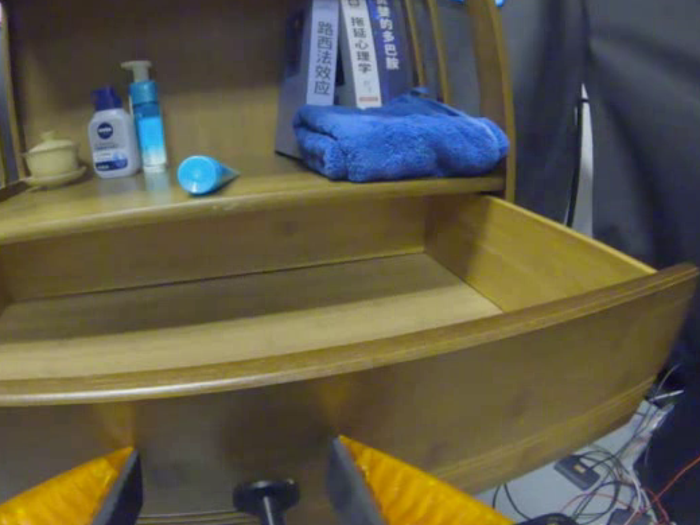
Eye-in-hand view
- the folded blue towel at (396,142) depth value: 35.4 cm.
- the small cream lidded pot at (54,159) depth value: 46.5 cm.
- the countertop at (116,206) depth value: 31.4 cm.
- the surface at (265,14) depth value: 58.5 cm.
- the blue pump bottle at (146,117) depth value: 51.4 cm.
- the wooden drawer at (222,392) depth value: 12.5 cm.
